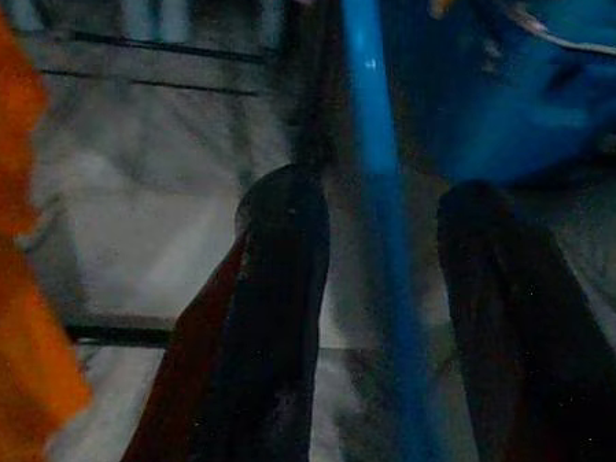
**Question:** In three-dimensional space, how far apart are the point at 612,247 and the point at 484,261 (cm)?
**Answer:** 33.3 centimetres

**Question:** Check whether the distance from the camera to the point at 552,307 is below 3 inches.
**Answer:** yes

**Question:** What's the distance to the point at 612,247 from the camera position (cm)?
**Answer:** It's roughly 35.5 centimetres from the lens.

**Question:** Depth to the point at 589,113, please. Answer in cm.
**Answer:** I'd estimate 41.7 centimetres.

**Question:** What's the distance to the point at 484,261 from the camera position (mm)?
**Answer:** The depth is 74 millimetres.

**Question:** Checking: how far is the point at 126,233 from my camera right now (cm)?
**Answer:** It's roughly 85.7 centimetres from the lens.

